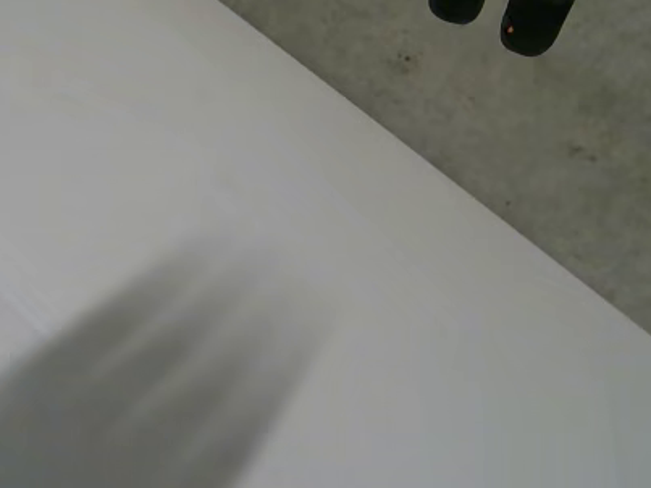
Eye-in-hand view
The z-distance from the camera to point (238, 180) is 0.44 m.
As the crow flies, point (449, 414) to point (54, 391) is 0.23 m.
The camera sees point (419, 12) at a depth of 0.68 m.
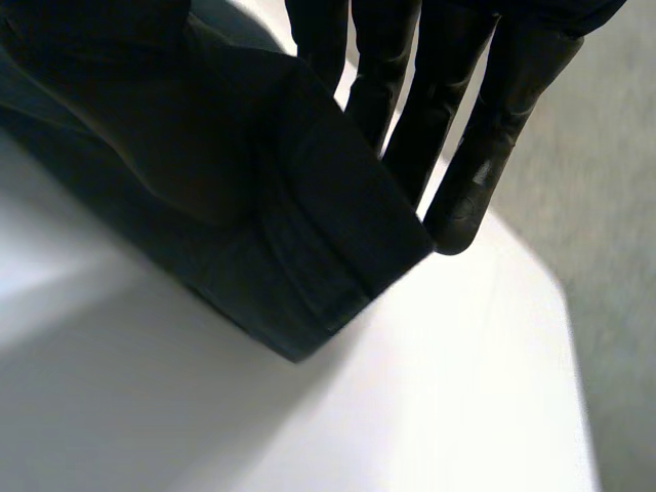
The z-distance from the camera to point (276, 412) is 0.15 m.
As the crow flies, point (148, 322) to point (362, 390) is 0.10 m.
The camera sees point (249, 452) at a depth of 0.14 m.
